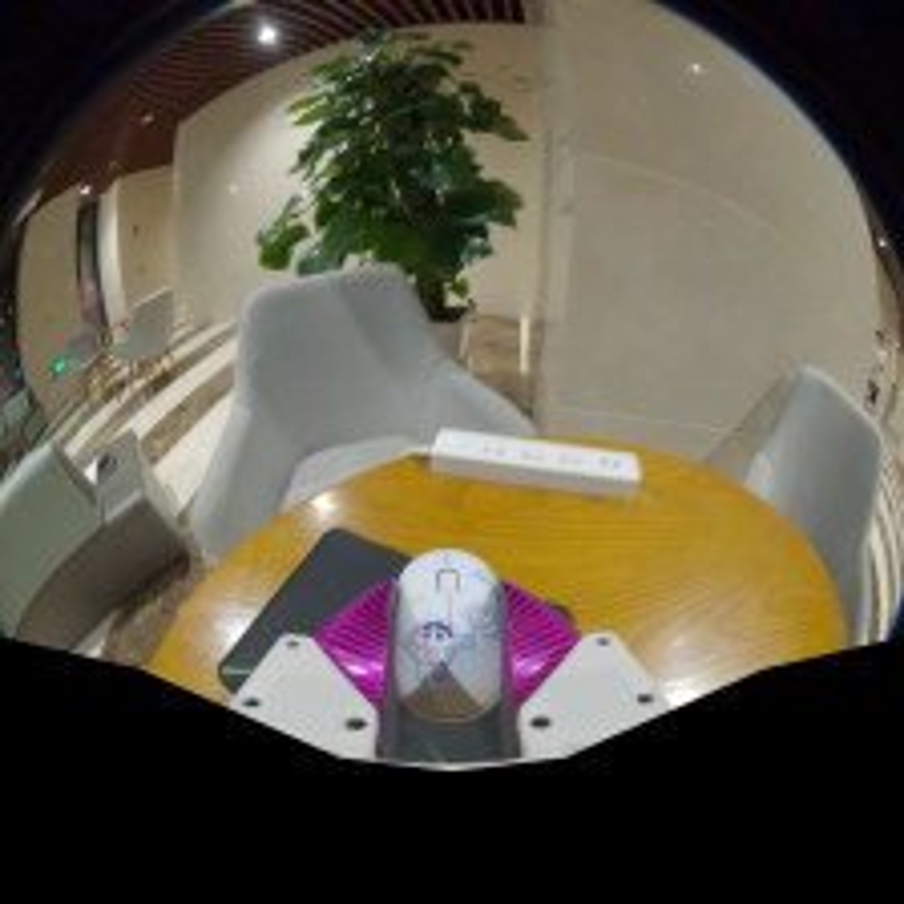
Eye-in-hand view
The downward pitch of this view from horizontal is 39°.
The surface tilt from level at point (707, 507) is 0°.
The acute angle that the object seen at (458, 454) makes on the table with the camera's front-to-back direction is 77°.
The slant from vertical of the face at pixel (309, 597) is 89°.
